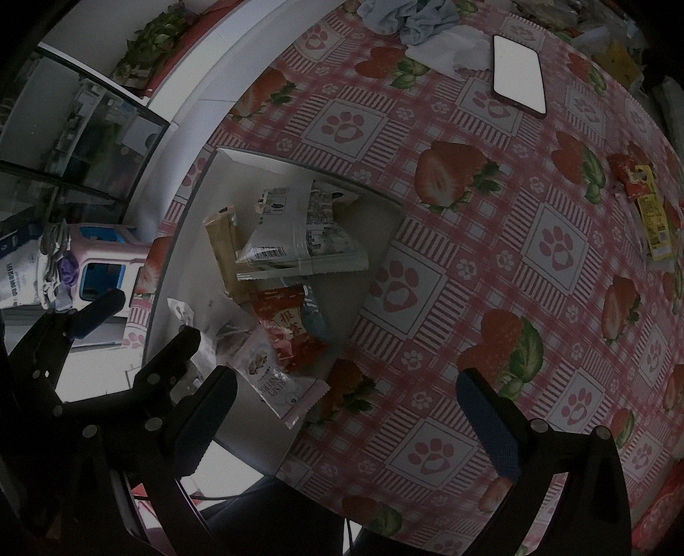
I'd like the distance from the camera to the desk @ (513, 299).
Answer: 20.5 cm
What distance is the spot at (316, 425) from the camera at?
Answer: 26.1 cm
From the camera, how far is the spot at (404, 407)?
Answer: 23.4 cm
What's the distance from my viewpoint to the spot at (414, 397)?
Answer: 23.1 cm
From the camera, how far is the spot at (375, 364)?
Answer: 23.8 cm
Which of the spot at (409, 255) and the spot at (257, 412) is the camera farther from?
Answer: The spot at (257, 412)
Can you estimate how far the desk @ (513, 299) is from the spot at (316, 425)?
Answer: 23.6 cm
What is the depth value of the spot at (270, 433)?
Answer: 26.2 cm
